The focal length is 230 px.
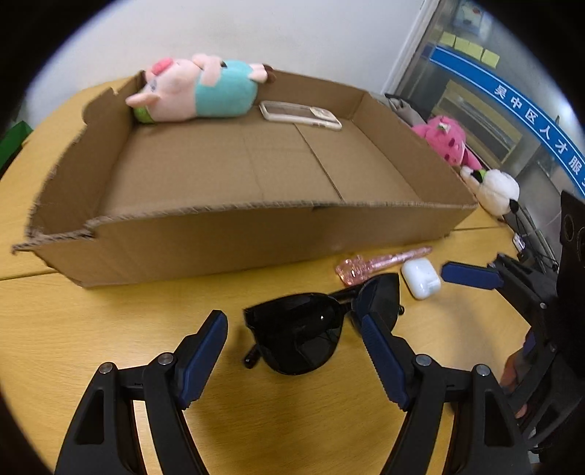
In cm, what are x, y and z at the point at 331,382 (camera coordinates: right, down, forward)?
(2.7, 9.0, 13.6)

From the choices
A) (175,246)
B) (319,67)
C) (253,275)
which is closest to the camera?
(175,246)

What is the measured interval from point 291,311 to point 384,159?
0.339 meters

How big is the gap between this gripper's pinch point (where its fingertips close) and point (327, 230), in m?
0.054

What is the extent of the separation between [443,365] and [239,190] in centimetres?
26.3

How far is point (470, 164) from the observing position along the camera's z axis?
0.437 meters

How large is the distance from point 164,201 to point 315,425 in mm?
215

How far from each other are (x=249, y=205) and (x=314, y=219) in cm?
4.0

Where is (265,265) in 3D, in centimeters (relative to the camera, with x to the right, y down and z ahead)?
(-2.0, 0.9, 16.3)

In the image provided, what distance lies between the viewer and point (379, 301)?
0.154 meters

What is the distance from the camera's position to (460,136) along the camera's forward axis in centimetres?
44.0

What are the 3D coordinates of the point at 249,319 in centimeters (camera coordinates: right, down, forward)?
(-2.4, 3.7, 11.8)

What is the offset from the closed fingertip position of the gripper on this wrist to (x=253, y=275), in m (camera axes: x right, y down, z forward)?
(-0.030, -0.018, 0.037)

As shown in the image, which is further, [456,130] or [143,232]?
[456,130]

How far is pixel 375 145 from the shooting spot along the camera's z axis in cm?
37.2

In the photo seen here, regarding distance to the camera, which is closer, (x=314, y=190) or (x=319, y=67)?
(x=314, y=190)

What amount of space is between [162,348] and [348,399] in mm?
132

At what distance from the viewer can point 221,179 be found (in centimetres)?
20.6

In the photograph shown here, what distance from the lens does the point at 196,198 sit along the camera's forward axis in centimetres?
18.5

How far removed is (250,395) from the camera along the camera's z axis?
11.9cm

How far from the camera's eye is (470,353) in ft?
0.574

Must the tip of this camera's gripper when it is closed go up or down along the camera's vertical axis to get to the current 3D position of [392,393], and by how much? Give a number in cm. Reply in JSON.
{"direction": "down", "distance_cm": 1.8}

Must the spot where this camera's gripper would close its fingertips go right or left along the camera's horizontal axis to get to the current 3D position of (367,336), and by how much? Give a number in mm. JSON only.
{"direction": "right", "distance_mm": 36}

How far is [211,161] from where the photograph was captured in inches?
8.60

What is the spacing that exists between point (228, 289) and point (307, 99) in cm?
38.2

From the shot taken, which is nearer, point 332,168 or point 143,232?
point 143,232

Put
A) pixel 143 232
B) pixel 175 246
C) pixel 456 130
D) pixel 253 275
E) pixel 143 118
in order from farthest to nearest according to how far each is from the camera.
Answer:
1. pixel 456 130
2. pixel 143 118
3. pixel 253 275
4. pixel 175 246
5. pixel 143 232
